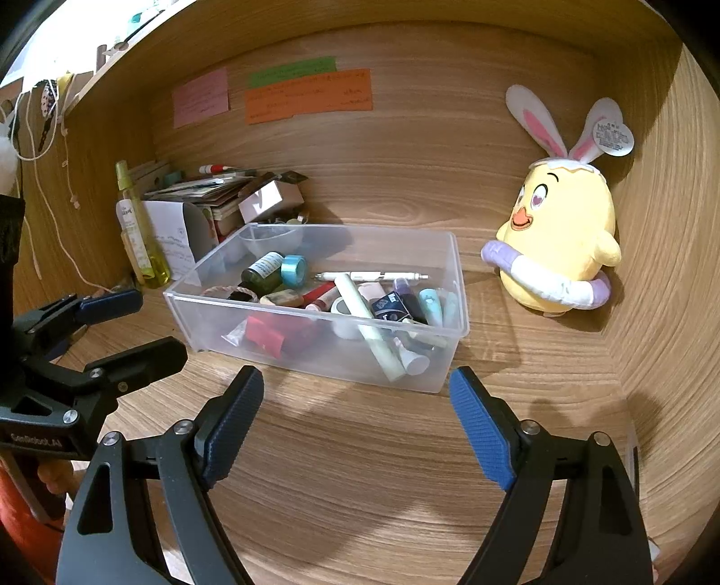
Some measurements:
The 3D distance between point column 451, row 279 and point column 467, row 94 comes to 0.253 m.
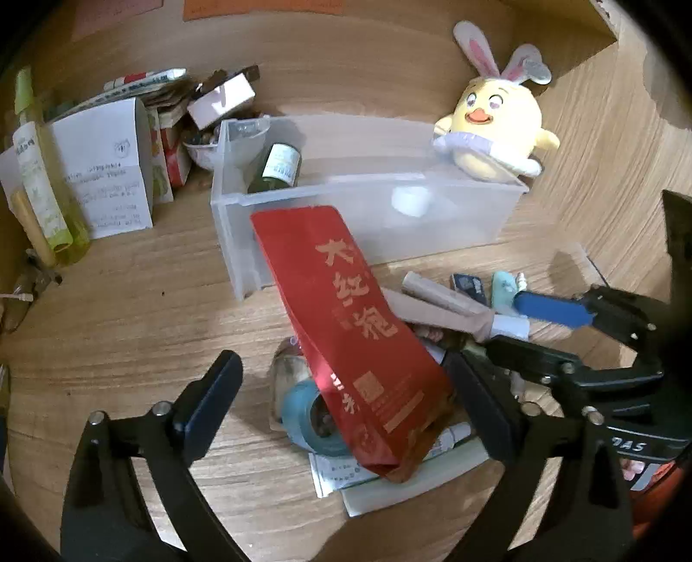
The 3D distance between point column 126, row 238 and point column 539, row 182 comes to 0.583 m.
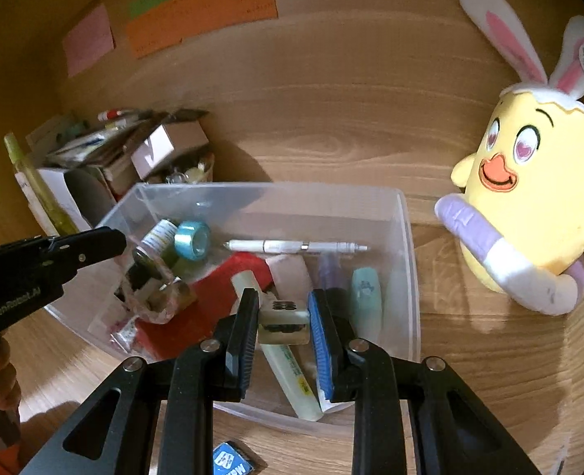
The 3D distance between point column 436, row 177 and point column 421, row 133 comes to 0.058 m.
